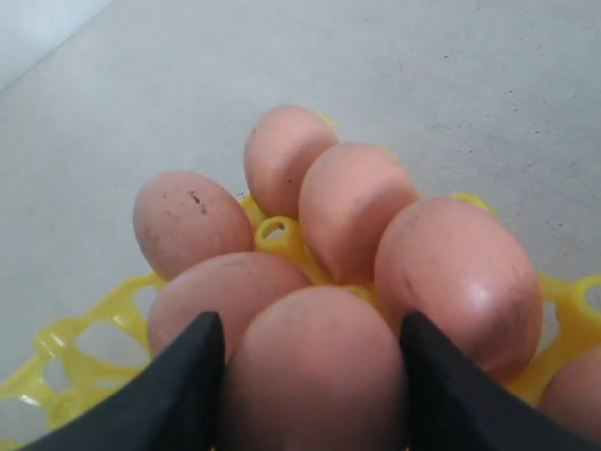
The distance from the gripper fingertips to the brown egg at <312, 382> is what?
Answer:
Approx. 3.3 centimetres
